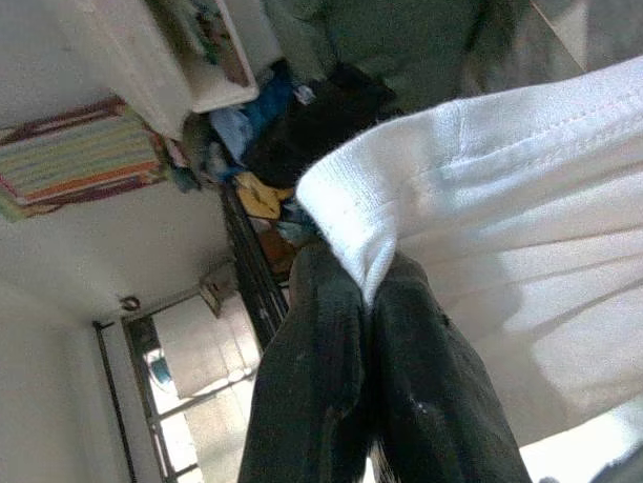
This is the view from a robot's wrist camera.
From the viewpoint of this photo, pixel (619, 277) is 0.114 m away.
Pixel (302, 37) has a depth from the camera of 0.924 m.
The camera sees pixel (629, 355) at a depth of 0.115 m.
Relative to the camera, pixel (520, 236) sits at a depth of 0.105 m.
